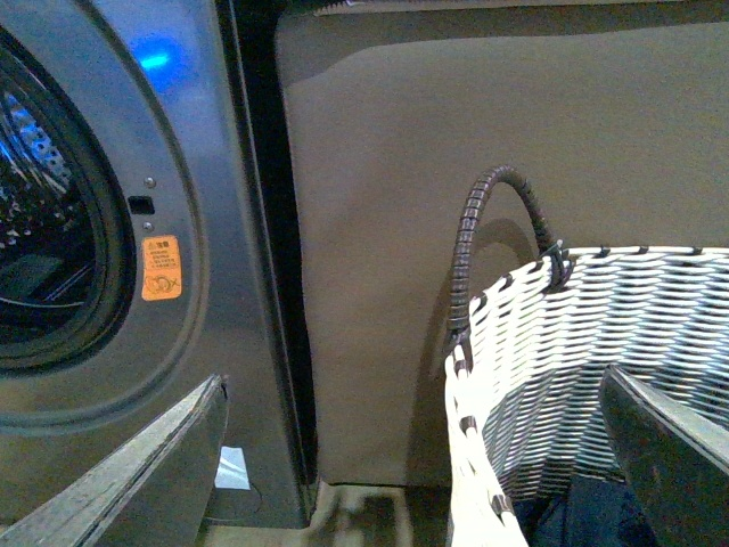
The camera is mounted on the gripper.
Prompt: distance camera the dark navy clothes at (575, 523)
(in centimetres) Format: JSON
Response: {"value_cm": 41.2}

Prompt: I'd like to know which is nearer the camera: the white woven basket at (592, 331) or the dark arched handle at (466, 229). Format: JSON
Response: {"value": "dark arched handle"}

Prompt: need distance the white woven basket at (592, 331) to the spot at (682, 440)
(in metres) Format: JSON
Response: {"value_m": 0.346}

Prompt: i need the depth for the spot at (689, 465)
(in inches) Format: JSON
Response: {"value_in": 3.1}

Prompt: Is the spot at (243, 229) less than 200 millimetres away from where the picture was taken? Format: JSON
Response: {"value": false}

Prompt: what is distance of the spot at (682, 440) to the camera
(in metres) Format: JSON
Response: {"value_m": 0.078}

